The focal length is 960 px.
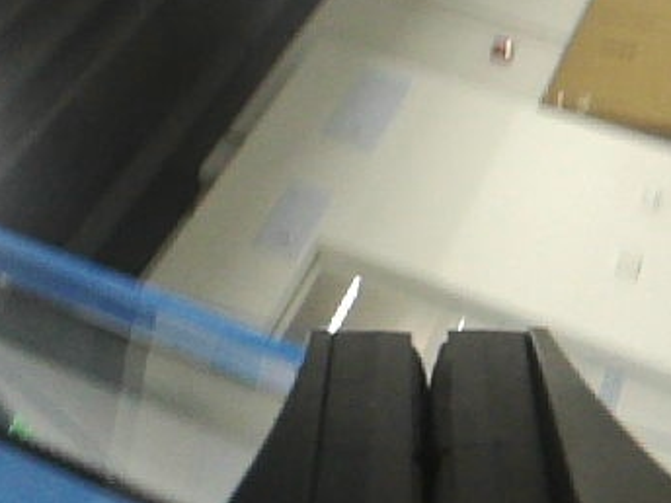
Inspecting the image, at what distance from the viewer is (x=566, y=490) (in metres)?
0.089

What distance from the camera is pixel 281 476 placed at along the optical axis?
3.70 inches

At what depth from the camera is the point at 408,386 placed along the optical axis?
105mm

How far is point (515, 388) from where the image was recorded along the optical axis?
106 millimetres

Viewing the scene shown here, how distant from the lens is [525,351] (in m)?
0.112

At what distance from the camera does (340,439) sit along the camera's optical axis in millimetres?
97

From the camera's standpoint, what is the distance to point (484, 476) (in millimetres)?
94

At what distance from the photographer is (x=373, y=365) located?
10.7 cm

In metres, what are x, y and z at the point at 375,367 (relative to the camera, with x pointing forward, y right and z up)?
(0.107, 0.004, -0.013)

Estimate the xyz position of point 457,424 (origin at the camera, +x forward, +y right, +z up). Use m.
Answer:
(0.100, 0.013, -0.018)

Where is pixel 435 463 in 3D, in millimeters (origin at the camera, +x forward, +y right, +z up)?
(97, 10, -21)

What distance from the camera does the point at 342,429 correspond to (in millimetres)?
99
